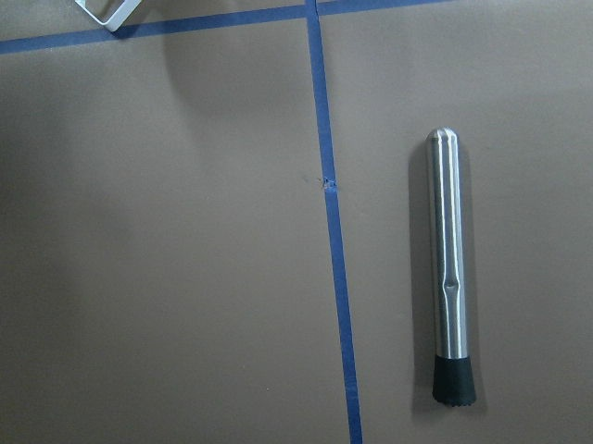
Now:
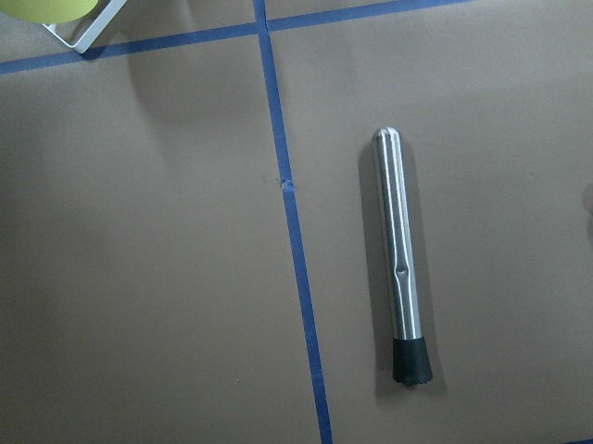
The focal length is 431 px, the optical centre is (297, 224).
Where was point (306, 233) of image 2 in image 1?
[347, 238]
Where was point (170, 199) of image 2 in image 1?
[204, 195]
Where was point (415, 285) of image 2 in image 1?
[464, 301]
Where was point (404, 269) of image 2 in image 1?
[453, 284]
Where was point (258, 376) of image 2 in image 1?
[288, 386]
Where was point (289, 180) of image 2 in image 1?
[332, 181]
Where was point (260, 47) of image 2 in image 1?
[308, 33]
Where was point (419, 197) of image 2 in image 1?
[472, 205]
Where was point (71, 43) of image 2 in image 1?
[102, 20]
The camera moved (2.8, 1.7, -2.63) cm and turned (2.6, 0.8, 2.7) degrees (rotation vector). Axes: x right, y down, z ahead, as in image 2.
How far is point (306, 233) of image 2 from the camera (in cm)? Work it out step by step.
Same point in image 1: (347, 238)
Lens distortion: small
With the camera's turn undone = (347, 238) rotated by (-2.6, -0.8, -2.7) degrees = (342, 255)
Shift in x = 342 - 306 = 36 px
Pixels from centre = 342 - 297 = 45 px
Depth = (focal length * move right - pixels from centre * move ahead) / shift = (431 * 2.8 - 45 * (-2.63)) / 36 = (1206.8 - (-118.35)) / 36 = 1325.15 / 36 = 36.8 cm
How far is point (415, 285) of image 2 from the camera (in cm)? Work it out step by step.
Same point in image 1: (464, 301)
Lens distortion: small
With the camera's turn undone = (464, 301) rotated by (-2.6, -0.8, -2.7) degrees = (462, 313)
Shift in x = 462 - 415 = 47 px
Pixels from centre = 462 - 297 = 165 px
Depth = (focal length * move right - pixels from centre * move ahead) / shift = (431 * 2.8 - 165 * (-2.63)) / 47 = (1206.8 - (-433.95)) / 47 = 1640.75 / 47 = 34.9 cm
